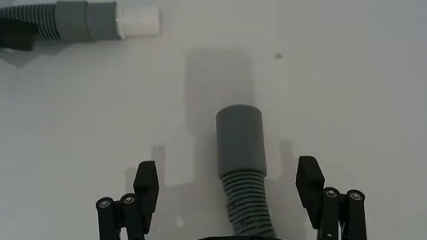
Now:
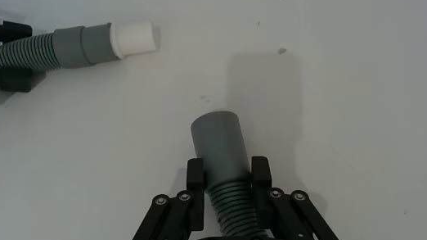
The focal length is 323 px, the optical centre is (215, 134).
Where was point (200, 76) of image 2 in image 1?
[201, 68]
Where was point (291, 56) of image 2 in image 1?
[290, 61]
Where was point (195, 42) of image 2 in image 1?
[199, 33]
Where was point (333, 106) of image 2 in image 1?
[324, 112]
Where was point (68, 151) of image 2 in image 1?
[59, 126]
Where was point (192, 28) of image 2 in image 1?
[197, 19]
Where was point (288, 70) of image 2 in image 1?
[286, 73]
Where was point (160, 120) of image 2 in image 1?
[159, 105]
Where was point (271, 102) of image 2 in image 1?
[268, 102]
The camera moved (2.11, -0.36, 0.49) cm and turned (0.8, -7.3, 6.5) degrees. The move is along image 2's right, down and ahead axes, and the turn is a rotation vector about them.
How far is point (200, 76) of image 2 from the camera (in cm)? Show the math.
Same point in image 1: (201, 68)
Lens distortion: small
With the camera's turn undone = (201, 68) rotated by (-0.8, 7.3, -6.5) degrees = (235, 72)
Parallax in x = 235 - 200 = 35 px
Pixels from centre = 235 - 215 = 20 px
Depth = (focal length × move right - pixels from centre × move ahead) / parallax = (323 × 2.11 - 20 × 0.49) / 35 = (681.53 - 9.8) / 35 = 671.73 / 35 = 19.2 cm
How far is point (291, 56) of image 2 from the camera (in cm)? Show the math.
Same point in image 1: (290, 61)
Lens distortion: small
With the camera's turn undone = (290, 61) rotated by (-0.8, 7.3, -6.5) degrees = (326, 52)
Parallax in x = 326 - 291 = 35 px
Pixels from centre = 326 - 215 = 111 px
Depth = (focal length × move right - pixels from centre × move ahead) / parallax = (323 × 2.11 - 111 × 0.49) / 35 = (681.53 - 54.39) / 35 = 627.14 / 35 = 17.9 cm
